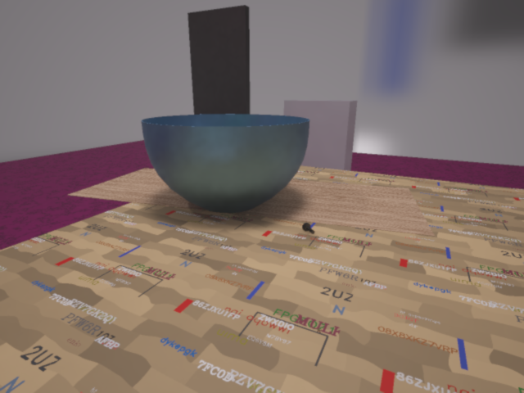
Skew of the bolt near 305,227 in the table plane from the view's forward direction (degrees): 21
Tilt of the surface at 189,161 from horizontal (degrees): 78
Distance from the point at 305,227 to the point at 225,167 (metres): 0.134
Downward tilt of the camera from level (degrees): 18
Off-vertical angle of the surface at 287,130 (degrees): 1
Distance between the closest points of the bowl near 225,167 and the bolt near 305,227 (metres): 0.066
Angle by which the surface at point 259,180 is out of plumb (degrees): 24
